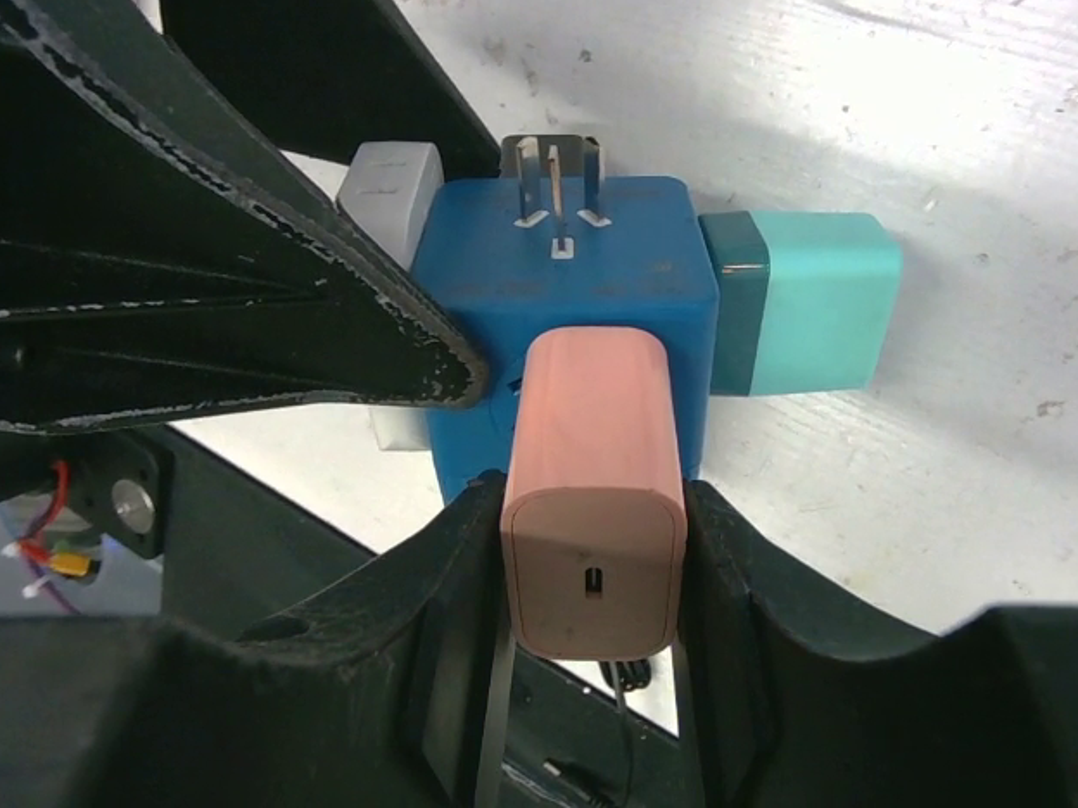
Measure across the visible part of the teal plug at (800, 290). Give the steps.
Physical size ≈ 4.1 cm
Opposite edges: (800, 213), (800, 391)
Size in the image = 391 - 213 = 178 px
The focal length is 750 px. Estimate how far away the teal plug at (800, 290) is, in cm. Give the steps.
Depth = focal length × physical size / size in the image = 750 × 4.1 / 178 = 17.3 cm
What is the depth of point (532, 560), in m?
0.111
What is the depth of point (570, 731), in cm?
31.5
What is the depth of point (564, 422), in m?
0.116
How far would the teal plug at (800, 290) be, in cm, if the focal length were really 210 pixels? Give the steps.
Depth = focal length × physical size / size in the image = 210 × 4.1 / 178 = 4.8 cm
